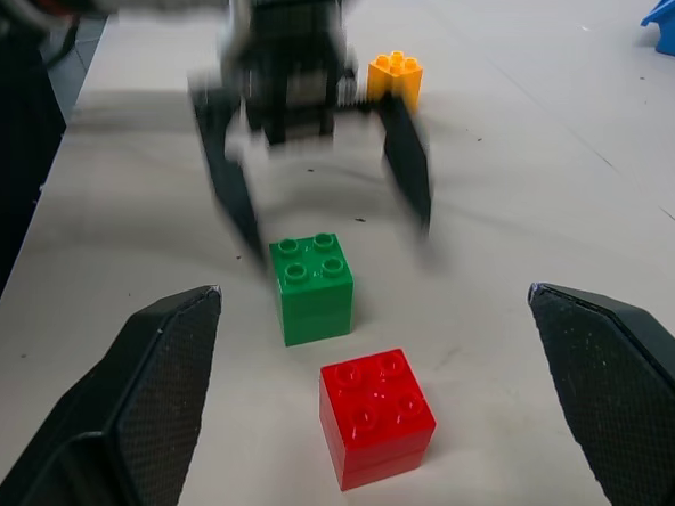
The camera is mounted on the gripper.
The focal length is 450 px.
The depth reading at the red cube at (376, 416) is 13.8 cm.
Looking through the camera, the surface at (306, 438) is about 16.9 cm away.
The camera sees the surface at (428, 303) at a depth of 21.9 cm.
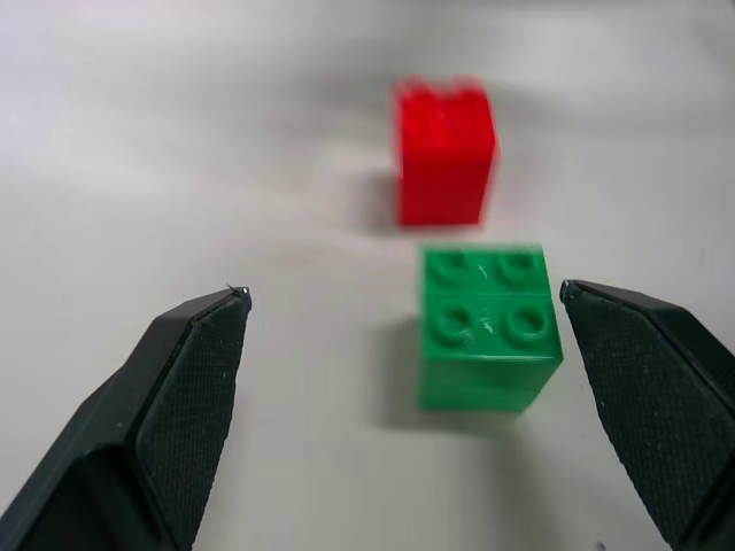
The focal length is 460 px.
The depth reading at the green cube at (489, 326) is 10.1 cm.
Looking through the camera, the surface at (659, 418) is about 7.0 cm away.
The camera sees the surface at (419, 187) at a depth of 14.2 cm.
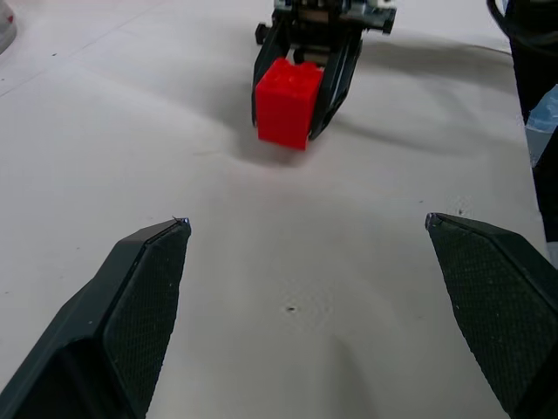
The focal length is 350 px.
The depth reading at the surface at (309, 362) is 14.2 cm.
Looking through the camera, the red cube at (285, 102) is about 18.3 cm away.
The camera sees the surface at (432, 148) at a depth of 23.4 cm.
